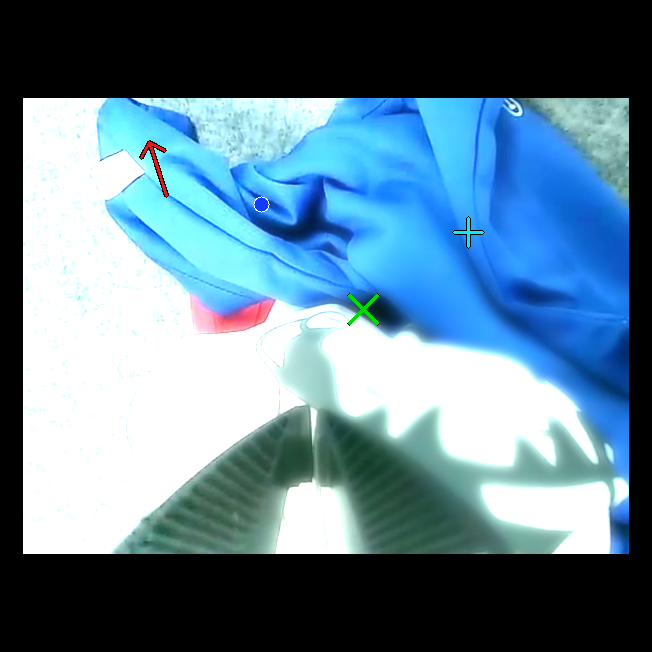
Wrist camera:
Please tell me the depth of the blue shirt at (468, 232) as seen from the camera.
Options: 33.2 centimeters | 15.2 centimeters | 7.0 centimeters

15.2 centimeters

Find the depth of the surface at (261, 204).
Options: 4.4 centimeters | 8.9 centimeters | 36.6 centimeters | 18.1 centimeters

18.1 centimeters

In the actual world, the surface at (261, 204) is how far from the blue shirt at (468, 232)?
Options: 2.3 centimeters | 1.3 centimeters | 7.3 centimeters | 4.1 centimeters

7.3 centimeters

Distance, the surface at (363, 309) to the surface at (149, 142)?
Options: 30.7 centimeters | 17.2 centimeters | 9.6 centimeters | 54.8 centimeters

9.6 centimeters

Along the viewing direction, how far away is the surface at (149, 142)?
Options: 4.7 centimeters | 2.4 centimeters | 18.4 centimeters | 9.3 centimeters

18.4 centimeters

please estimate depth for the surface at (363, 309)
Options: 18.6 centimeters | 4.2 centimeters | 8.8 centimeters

18.6 centimeters

